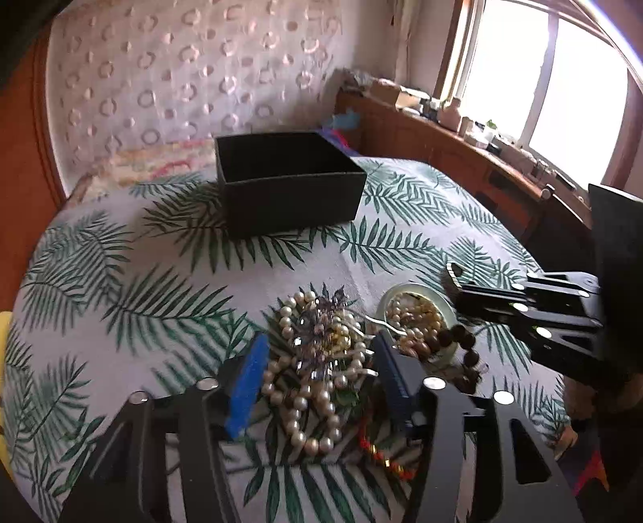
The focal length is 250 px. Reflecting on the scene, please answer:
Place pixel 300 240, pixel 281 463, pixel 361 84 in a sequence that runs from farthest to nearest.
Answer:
pixel 361 84 > pixel 300 240 > pixel 281 463

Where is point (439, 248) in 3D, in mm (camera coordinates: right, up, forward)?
(126, 27, 244)

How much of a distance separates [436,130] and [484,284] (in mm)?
1359

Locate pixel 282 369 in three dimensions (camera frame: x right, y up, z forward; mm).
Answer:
(-23, -57, 139)

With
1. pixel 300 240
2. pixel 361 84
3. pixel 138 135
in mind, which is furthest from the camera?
pixel 361 84

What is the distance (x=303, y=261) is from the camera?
0.20 metres

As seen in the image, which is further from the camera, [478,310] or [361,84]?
[361,84]

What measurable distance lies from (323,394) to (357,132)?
1952 mm

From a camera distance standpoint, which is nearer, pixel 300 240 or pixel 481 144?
pixel 300 240

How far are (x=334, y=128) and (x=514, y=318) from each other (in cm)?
182.1

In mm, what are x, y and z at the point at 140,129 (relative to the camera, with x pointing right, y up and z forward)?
(-1346, 1076, 1235)

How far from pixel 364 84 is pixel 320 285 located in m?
2.08

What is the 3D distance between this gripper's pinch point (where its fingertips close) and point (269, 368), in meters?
0.04

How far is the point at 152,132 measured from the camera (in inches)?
51.50

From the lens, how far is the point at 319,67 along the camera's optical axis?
1507mm

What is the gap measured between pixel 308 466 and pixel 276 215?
18.3 centimetres

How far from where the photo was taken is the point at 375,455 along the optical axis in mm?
107

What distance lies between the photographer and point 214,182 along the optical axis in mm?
267

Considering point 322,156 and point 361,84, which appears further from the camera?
point 361,84

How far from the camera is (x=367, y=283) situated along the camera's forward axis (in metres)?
0.20

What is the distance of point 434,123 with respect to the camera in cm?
128.7

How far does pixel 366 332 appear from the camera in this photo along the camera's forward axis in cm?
16.5

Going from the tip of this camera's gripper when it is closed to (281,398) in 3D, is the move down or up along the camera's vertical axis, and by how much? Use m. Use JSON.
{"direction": "down", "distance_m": 0.033}

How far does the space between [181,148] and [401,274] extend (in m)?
1.27

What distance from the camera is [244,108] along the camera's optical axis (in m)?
1.56

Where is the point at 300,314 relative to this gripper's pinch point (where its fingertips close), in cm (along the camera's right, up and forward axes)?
(-1.4, 0.8, 3.5)

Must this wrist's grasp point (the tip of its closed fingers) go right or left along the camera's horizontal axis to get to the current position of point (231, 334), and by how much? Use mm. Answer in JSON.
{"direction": "left", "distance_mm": 57}
